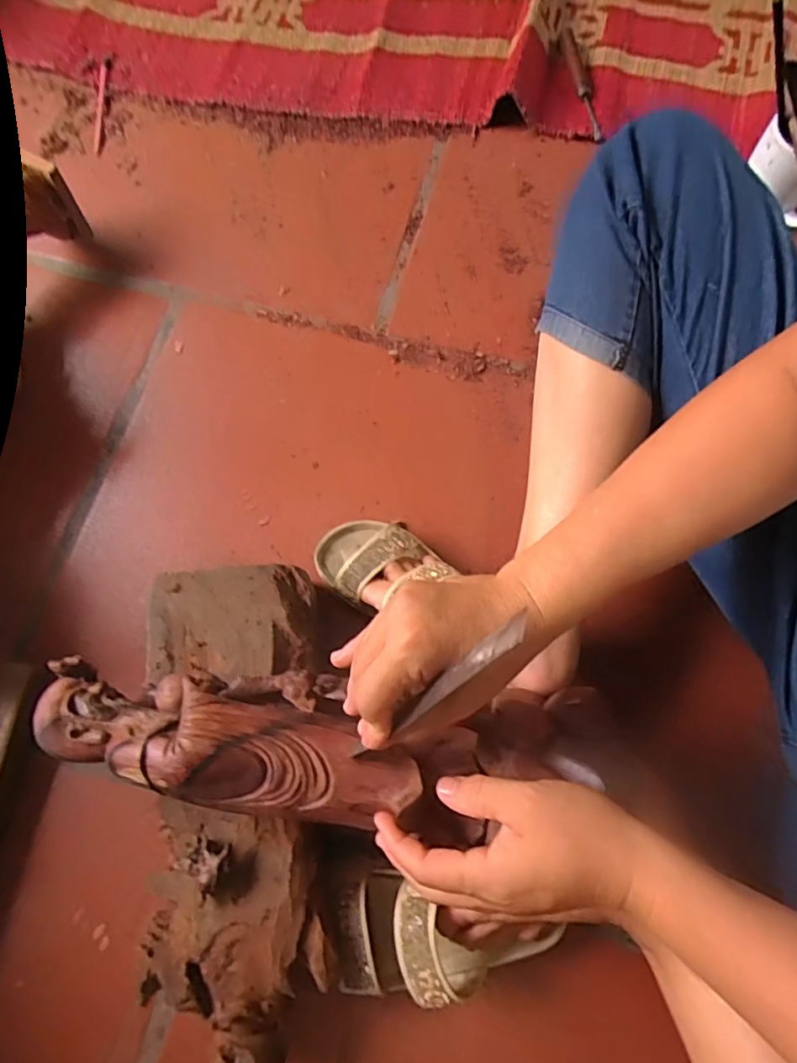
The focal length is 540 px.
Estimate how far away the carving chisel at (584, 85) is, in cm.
71.0
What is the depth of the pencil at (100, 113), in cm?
72.3
